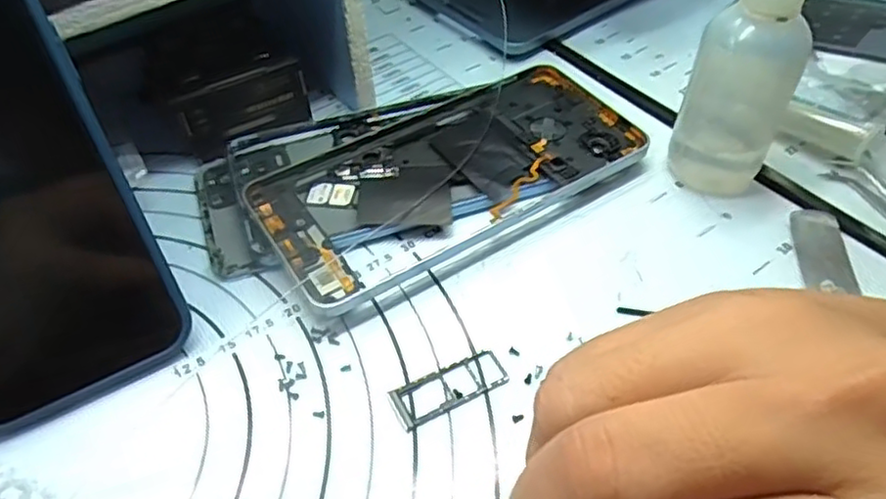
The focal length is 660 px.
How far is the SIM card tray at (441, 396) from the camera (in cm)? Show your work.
Endpoints: (396, 413), (499, 361)
Physical size ~ 3.9 cm
Apparent size = sqrt((499 - 396)**2 + (413 - 361)**2) = 115 px
Depth = focal length * physical size / apparent size = 660 * 3.9 / 115 = 22.4 cm
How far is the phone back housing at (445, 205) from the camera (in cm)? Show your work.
Endpoints: (281, 263), (604, 102)
Physical size ~ 15.6 cm
Apparent size = sqrt((604 - 281)**2 + (263 - 102)**2) = 361 px
Depth = focal length * physical size / apparent size = 660 * 15.6 / 361 = 28.5 cm
